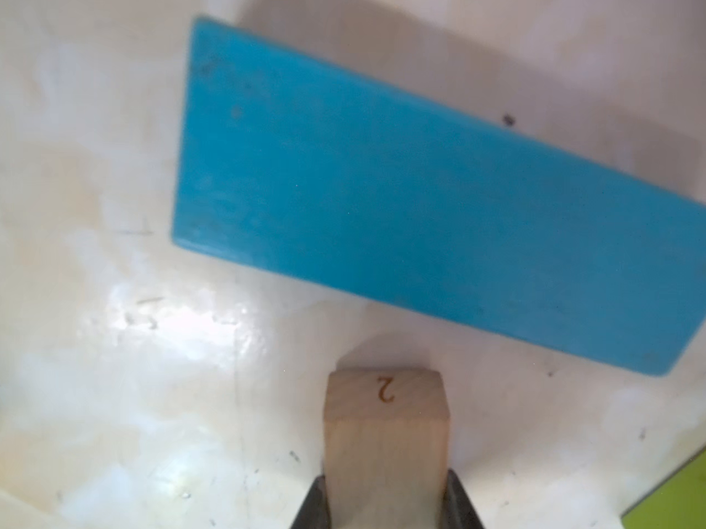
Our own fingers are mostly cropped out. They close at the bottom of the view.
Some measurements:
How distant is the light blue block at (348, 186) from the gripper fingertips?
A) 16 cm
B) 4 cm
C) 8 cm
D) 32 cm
C)
